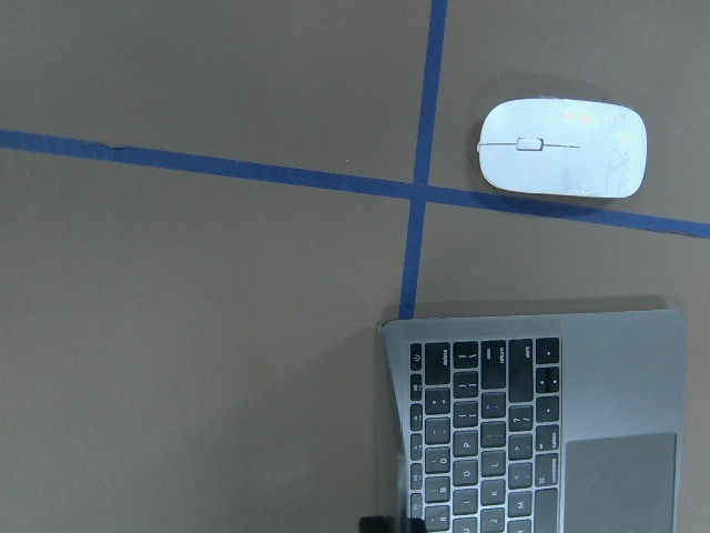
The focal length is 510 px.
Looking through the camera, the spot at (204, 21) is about 0.295 m away.
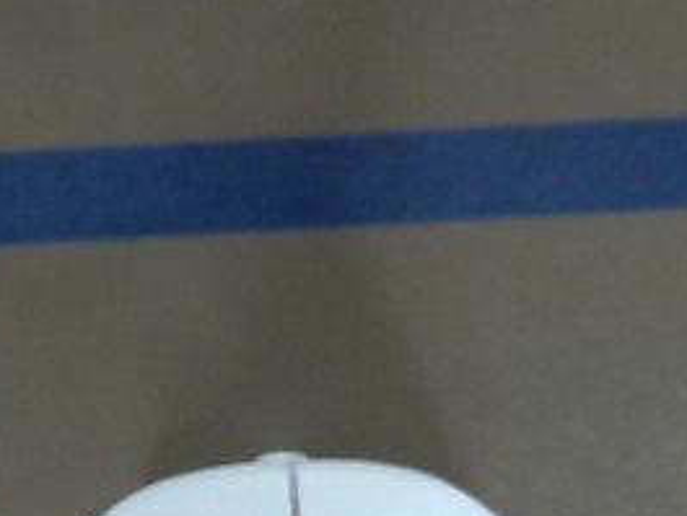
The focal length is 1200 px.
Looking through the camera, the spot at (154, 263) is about 0.130 m away.
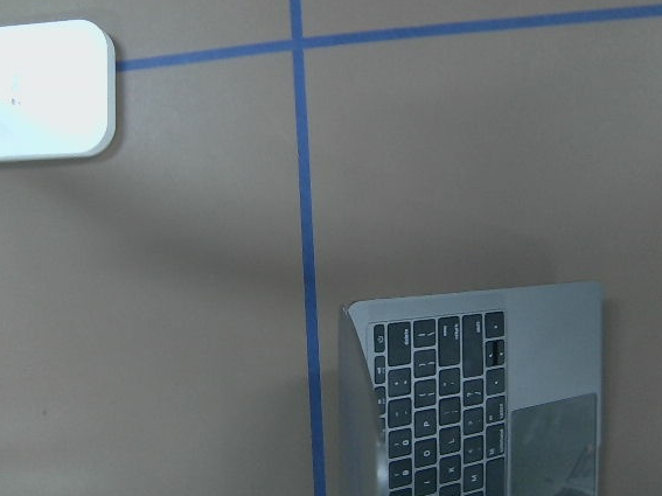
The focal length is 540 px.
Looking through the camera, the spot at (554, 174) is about 0.442 m away.
